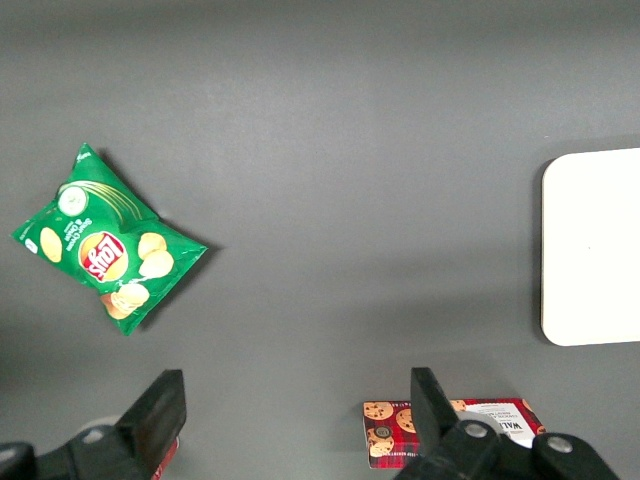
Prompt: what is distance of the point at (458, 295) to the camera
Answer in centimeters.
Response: 53 centimeters.

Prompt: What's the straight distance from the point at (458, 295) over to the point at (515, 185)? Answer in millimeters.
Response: 162 millimeters.

